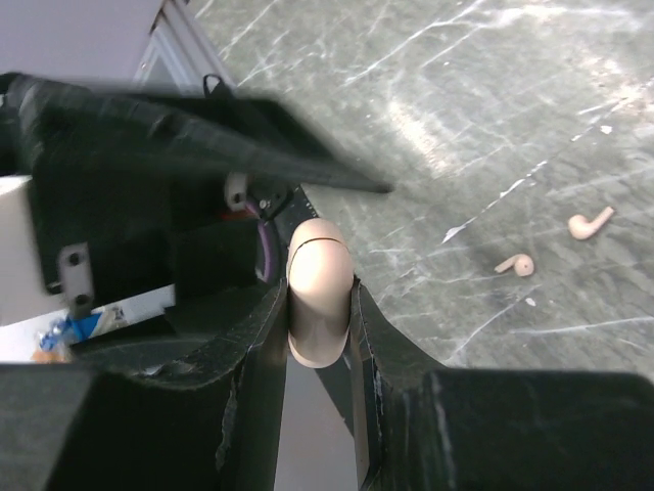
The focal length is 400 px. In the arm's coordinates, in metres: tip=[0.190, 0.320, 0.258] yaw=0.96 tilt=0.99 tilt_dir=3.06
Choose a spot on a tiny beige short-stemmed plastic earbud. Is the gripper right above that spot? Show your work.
Tiny beige short-stemmed plastic earbud: pixel (521, 263)
Going straight down, the gripper lands at: (507, 249)
Gap right in the picture: about 0.014 m
Gap up in the picture: about -0.010 m
Picture right, in the arm's axes = (cos(yaw), sin(yaw)) = (cos(0.96), sin(0.96)) = (0.574, 0.819)
Picture up, in the arm's axes = (-sin(yaw), cos(yaw)) = (-0.819, 0.574)
Move = gap right * picture right + gap up * picture up = 0.014 * (0.574, 0.819) + (-0.010) * (-0.819, 0.574) = (0.016, 0.006) m
New position = tip + move = (0.190, 0.320) + (0.016, 0.006) = (0.206, 0.326) m
Distance to move = sqrt(0.016^2 + 0.006^2) = 0.017 m
Lined up (within 0.02 m)? 0.017 < 0.02, so yes
